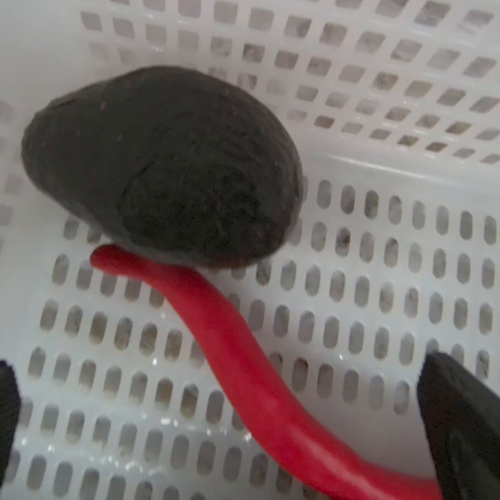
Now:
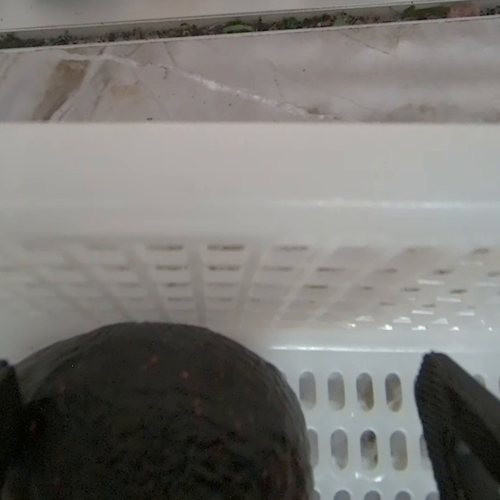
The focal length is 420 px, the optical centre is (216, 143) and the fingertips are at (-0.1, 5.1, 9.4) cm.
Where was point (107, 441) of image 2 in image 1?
[164, 118]
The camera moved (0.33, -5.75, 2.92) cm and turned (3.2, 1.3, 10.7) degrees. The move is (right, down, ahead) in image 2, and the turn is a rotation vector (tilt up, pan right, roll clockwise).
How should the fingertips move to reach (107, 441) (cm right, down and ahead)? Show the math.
In image 1: (164, 118)
Lens distortion: small
Without the rotation = (164, 118) rotated by (-3.2, -1.3, -10.7) degrees = (153, 152)
Disparity in y = 152 - 441 = -289 px
Pixels from centre = 152 - 143 = 9 px
Depth = (focal length × move down - pixels from centre × move ahead) / disparity = (420 × (-5.75) - 9 × 2.92) / (-289) = (-2415 - 26.28) / (-289) = -2441.28 / (-289) = 8.4 cm
Right of the camera ≈ -2.2 cm
Down from the camera ≈ 5.5 cm
Offset = (right, down, depth) - fingertips = (-2.2, 5.5, 8.4) - (-0.1, 5.1, 9.4) = (-2.1, 0.4, -1.0) cm
Would the fingertips close on that exact spot? maybe
